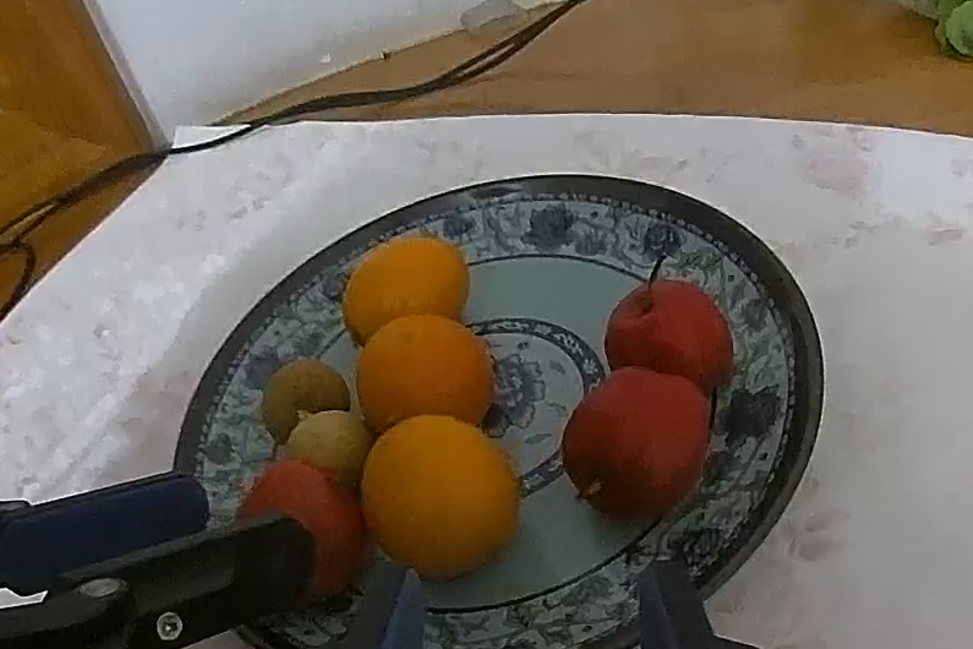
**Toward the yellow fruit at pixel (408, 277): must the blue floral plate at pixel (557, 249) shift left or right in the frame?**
Left

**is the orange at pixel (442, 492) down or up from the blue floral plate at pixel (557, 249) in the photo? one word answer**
Down

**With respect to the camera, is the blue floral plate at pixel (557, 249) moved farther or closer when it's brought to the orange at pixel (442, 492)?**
Closer

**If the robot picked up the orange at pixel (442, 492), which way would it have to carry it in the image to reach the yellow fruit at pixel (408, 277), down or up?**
Up

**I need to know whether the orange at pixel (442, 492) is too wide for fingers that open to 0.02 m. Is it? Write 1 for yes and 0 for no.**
1

